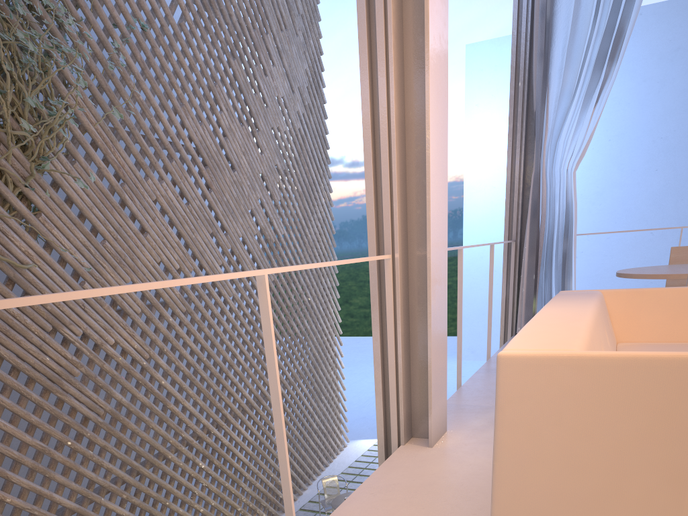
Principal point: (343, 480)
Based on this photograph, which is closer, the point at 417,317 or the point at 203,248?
the point at 417,317

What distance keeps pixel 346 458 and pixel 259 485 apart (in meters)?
1.66

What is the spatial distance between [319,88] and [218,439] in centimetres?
324

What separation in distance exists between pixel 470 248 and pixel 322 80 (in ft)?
15.5

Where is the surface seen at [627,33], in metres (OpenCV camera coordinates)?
(1.24, -1.96, 2.42)

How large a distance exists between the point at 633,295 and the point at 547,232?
151 centimetres

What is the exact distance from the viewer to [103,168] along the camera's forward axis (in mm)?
2382

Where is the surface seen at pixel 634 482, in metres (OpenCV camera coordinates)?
(0.43, 0.00, 0.81)

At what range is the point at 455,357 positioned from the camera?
32.1ft

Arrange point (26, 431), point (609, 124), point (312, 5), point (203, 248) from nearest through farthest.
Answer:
point (26, 431)
point (203, 248)
point (312, 5)
point (609, 124)

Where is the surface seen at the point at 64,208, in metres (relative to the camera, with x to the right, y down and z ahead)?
(-1.11, -1.08, 2.20)

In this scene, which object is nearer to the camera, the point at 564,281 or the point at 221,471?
the point at 564,281

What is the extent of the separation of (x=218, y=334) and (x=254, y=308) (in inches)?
19.1

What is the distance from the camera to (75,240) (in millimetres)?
2262

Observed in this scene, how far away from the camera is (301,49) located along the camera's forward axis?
416 centimetres

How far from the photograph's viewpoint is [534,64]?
242 centimetres

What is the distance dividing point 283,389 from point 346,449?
57.5 inches

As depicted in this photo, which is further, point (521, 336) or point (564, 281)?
point (564, 281)

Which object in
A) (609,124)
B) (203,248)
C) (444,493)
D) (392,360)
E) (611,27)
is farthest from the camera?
(609,124)

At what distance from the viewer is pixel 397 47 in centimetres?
119

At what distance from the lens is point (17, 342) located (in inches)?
80.6

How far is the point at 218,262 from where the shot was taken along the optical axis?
3.28 meters

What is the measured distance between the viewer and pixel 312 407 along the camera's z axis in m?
5.02
